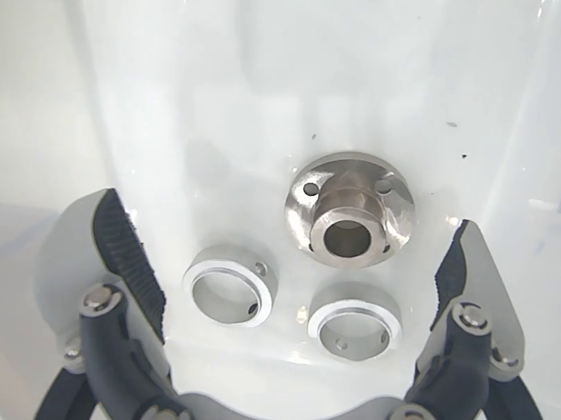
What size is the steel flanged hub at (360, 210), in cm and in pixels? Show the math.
True size ≈ 5.3 cm
Opposite edges: (285, 210), (413, 210)
Apparent size = 413 - 285 = 128 px
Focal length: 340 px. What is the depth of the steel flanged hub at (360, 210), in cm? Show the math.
Depth = focal length × true size / apparent size = 340 × 5.3 / 128 = 14.1 cm
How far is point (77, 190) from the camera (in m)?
0.17
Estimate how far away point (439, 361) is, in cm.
7.6
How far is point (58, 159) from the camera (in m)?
0.17
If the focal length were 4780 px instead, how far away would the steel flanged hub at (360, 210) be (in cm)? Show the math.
Depth = focal length × true size / apparent size = 4780 × 5.3 / 128 = 197.9 cm
